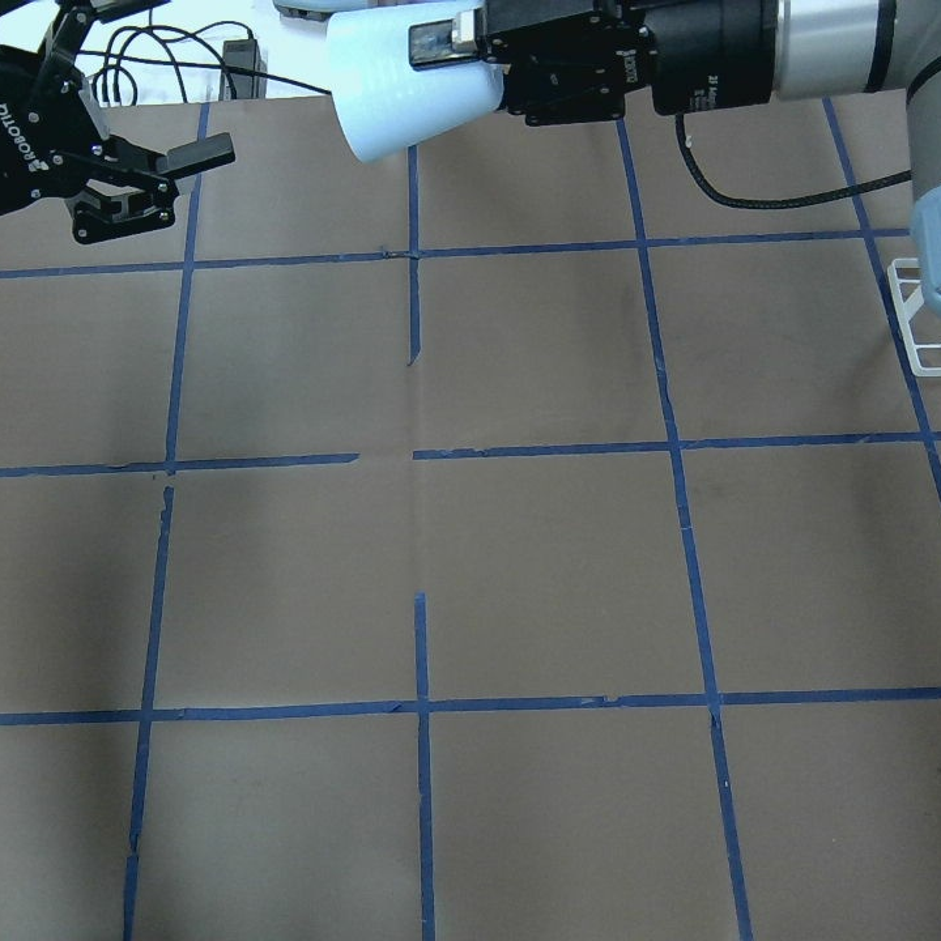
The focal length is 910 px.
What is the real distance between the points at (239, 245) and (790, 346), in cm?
58.3
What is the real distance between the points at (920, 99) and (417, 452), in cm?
54.1
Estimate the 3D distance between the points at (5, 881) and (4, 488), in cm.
35.9
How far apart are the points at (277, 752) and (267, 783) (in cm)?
2.6
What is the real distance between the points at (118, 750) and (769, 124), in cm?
94.6
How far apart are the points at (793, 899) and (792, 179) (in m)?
0.718
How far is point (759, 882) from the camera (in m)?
0.716
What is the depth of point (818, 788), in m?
0.742
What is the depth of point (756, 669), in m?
0.783
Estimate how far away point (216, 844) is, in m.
0.747
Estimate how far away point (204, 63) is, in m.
1.214
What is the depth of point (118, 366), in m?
0.948
